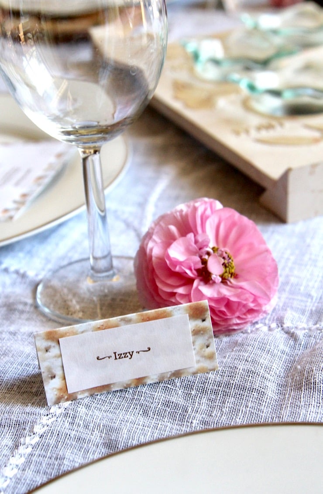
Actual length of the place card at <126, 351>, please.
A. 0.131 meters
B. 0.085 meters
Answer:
B.
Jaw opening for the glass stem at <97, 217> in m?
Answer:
0.010 meters
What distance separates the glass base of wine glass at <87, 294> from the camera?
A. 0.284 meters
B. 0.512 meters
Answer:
B.
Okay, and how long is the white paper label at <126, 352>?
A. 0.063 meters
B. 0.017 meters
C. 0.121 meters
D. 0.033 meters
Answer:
A.
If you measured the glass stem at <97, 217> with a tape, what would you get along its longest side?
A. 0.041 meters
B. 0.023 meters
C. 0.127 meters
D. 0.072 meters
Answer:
D.
